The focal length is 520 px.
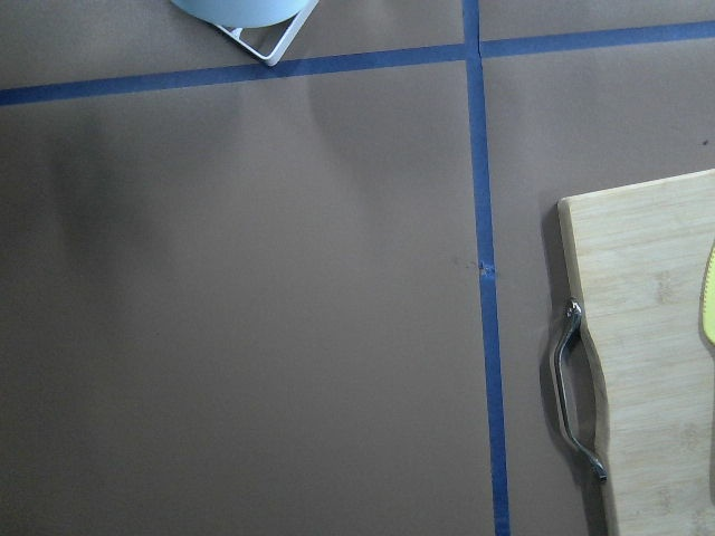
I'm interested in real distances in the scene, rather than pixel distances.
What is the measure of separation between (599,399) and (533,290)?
7.9 centimetres

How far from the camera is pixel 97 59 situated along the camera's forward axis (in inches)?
12.70

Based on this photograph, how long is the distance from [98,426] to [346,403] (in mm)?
162

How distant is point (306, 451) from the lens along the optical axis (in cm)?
33.6

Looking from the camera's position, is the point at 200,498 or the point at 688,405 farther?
the point at 200,498

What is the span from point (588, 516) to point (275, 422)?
210 millimetres

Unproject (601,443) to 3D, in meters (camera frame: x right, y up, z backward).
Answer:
(0.152, -0.108, -0.323)

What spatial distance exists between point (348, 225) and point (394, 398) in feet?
0.375

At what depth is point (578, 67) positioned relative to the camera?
31.3 centimetres

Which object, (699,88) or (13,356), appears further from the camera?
(13,356)

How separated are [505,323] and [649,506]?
14.4cm

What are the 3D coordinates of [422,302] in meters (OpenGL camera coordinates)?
(0.041, -0.019, -0.327)

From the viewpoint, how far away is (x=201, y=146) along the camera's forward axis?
0.324 meters

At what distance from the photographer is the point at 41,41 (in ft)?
1.059

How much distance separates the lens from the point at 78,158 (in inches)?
12.88

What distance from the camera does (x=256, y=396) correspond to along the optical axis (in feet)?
1.097

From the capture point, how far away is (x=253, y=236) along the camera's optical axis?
327 millimetres

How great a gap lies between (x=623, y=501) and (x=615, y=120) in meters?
0.235

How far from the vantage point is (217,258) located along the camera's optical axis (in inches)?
12.95

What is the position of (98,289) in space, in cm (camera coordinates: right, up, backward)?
(-16.6, -1.2, -33.2)

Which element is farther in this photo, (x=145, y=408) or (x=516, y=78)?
(x=145, y=408)
